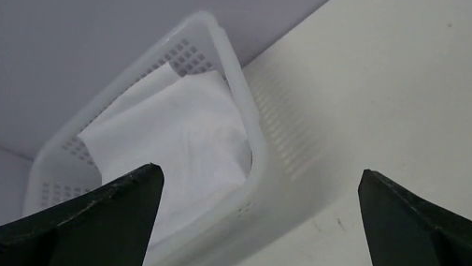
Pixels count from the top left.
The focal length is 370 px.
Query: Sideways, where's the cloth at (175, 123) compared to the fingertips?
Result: Estimate: 12.0 cm to the left.
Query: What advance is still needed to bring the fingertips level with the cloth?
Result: 22.3 cm in the pointing direction.
